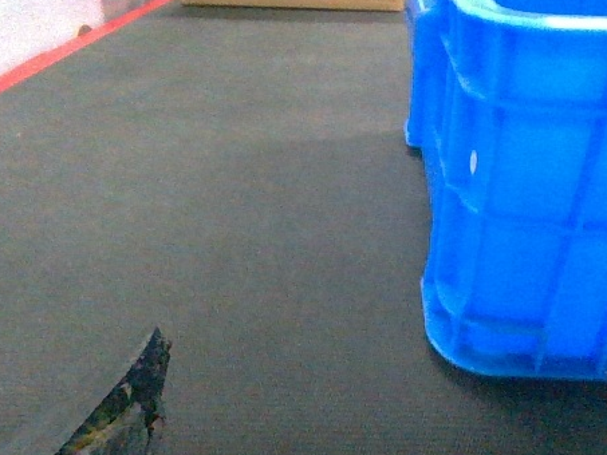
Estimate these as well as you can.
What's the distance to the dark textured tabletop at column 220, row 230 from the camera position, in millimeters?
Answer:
384
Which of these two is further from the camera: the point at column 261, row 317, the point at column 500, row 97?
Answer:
point at column 261, row 317
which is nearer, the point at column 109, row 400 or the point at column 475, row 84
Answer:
point at column 109, row 400
